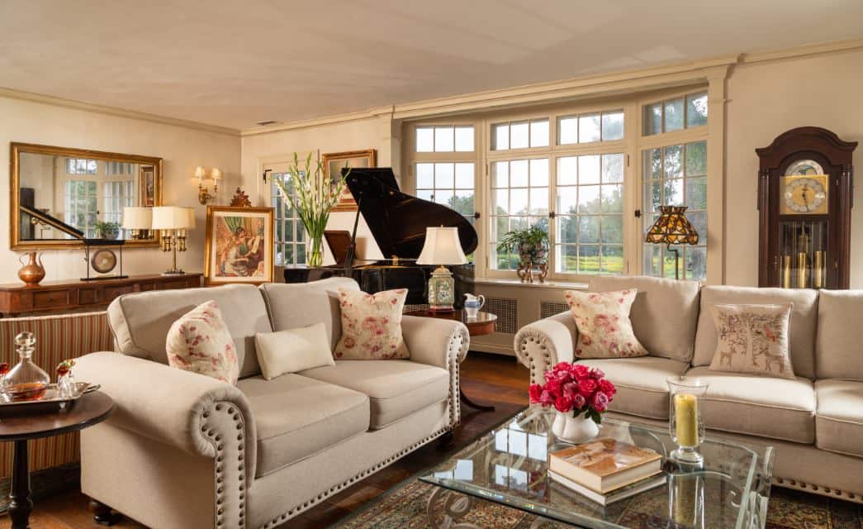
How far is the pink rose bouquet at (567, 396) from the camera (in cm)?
208.2
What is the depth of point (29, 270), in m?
4.930
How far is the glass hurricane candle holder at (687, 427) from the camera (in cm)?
197.3
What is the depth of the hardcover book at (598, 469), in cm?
184.6
